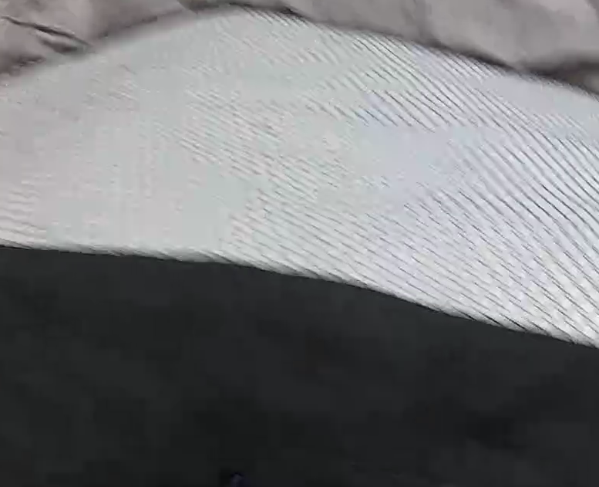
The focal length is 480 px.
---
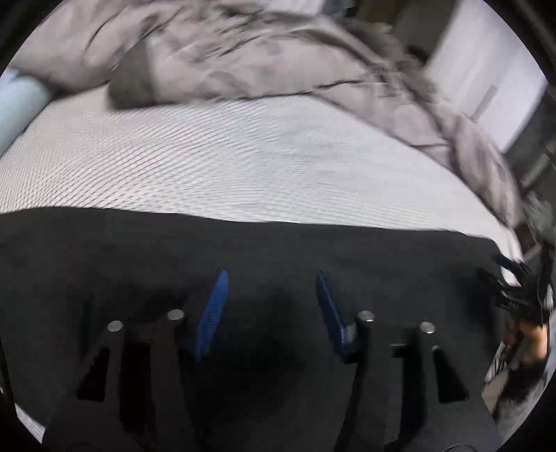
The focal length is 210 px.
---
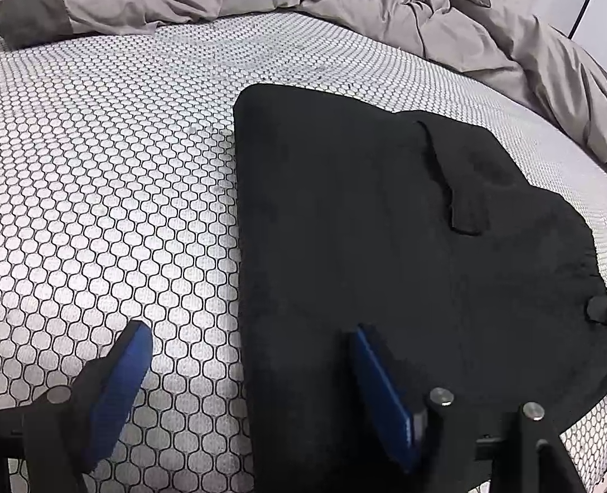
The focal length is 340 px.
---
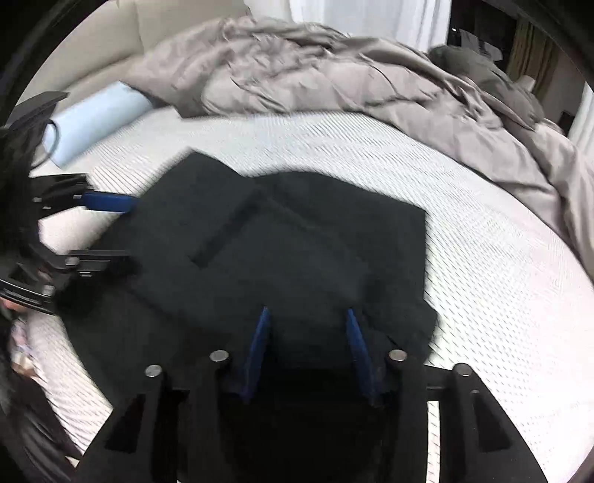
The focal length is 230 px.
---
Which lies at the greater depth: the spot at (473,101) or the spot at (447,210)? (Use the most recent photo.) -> the spot at (473,101)
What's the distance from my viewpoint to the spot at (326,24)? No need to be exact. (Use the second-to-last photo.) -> 50 cm
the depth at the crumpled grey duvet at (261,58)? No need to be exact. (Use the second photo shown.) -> 41 cm
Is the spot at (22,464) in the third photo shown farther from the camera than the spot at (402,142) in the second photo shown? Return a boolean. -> false
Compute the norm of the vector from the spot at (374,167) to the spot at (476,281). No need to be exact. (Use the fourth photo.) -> 20 cm
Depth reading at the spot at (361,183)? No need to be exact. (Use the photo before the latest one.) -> 18 cm
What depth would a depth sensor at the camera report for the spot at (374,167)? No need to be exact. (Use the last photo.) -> 30 cm
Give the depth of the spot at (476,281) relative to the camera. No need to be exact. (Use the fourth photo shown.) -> 18 cm
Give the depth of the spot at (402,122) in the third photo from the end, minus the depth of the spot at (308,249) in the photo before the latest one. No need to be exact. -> 31 cm
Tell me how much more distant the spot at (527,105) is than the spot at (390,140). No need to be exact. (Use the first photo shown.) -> 5 cm
